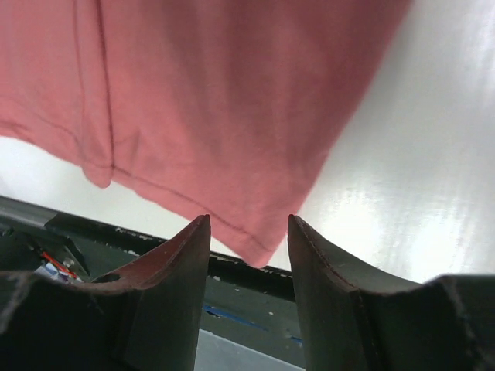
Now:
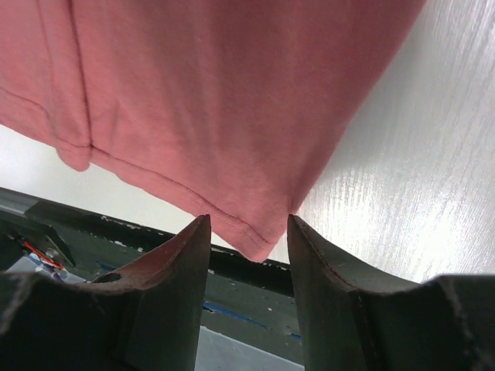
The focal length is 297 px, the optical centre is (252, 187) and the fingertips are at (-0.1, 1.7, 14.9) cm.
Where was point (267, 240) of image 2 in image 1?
[267, 248]
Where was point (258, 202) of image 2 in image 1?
[258, 215]
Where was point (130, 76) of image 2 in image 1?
[152, 111]
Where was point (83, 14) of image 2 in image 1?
[114, 61]
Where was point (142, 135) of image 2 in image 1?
[159, 158]
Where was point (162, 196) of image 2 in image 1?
[174, 210]
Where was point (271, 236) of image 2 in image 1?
[270, 245]
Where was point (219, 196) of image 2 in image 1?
[224, 210]
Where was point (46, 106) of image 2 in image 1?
[75, 132]
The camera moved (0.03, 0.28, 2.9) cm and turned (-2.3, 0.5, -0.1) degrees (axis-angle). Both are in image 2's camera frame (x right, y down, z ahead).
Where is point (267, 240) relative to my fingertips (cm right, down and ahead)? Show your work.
In image 1: (267, 248)
Lens distortion: small
Corrected for the turn = (267, 248) rotated by (2.3, -0.5, 0.1) degrees = (264, 236)
Parallax in y = 236 - 240 = -4 px, too small to triangulate
Estimated depth ≈ 17.5 cm
Right of the camera = (x - centre x) · depth / focal length = (267 - 252) · 17.5 / 297 = 0.9 cm
Down from the camera = (y - centre y) · depth / focal length = (240 - 187) · 17.5 / 297 = 3.1 cm
From the fingertips = (right, down, depth) - fingertips = (0.9, 3.1, 17.5) - (-0.1, 1.7, 14.9) = (1.0, 1.4, 2.6) cm
Would closing now pinch that exact spot? no
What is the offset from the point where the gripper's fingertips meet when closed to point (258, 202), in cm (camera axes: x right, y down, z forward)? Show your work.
In image 1: (258, 215)
Lens distortion: small
Corrected for the turn = (258, 215) rotated by (2.3, -0.5, 0.1) degrees = (255, 203)
Parallax in x = 255 - 258 = -3 px, too small to triangulate
Estimated depth ≈ 15.9 cm
Right of the camera = (x - centre x) · depth / focal length = (258 - 252) · 15.9 / 297 = 0.3 cm
Down from the camera = (y - centre y) · depth / focal length = (202 - 187) · 15.9 / 297 = 0.8 cm
From the fingertips = (right, down, depth) - fingertips = (0.3, 0.8, 15.9) - (-0.1, 1.7, 14.9) = (0.4, -0.9, 1.0) cm
Would closing now pinch that exact spot? maybe
